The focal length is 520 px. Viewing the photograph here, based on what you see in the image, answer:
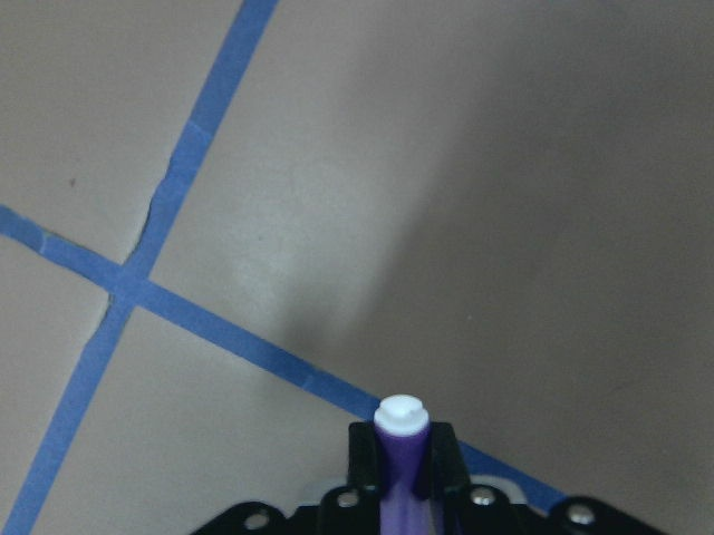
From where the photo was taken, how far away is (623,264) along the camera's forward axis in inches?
6.98

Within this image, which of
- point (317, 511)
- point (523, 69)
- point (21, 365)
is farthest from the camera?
point (21, 365)

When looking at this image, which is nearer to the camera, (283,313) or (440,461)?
(440,461)

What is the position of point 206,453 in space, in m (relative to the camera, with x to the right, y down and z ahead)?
(-0.057, 0.068, 0.192)

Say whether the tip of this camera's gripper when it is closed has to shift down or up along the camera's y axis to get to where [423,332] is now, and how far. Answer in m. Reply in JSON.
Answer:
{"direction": "up", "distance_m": 0.035}

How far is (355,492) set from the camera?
0.116 meters

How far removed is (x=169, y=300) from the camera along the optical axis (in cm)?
18.1

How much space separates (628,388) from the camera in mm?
186

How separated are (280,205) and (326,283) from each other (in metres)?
0.031

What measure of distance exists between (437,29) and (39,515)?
22.8 centimetres

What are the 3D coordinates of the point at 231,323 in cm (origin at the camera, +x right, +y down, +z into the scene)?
(-4.5, 1.9, 18.3)

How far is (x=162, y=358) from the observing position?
0.608 ft

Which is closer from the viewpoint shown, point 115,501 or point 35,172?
point 35,172

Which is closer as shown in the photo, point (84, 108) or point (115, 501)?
point (84, 108)

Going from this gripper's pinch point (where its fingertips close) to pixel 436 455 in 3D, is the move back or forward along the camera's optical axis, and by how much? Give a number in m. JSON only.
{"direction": "back", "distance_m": 0.029}

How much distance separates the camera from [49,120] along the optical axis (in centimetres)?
17.0

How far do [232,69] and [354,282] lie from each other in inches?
3.16

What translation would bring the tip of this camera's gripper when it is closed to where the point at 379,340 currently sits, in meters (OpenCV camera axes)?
(-0.005, -0.032, 0.023)

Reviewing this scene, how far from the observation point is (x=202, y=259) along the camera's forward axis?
0.586 feet

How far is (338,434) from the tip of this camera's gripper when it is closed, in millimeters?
36

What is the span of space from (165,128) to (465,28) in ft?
0.335

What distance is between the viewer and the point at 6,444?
19.2cm

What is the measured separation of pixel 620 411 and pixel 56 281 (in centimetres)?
20.6

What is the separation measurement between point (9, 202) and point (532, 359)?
18.9 cm

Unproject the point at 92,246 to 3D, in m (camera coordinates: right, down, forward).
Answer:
(-0.092, -0.008, 0.178)

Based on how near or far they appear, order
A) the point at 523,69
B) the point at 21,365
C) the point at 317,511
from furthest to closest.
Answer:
the point at 21,365, the point at 523,69, the point at 317,511

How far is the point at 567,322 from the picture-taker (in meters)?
0.181
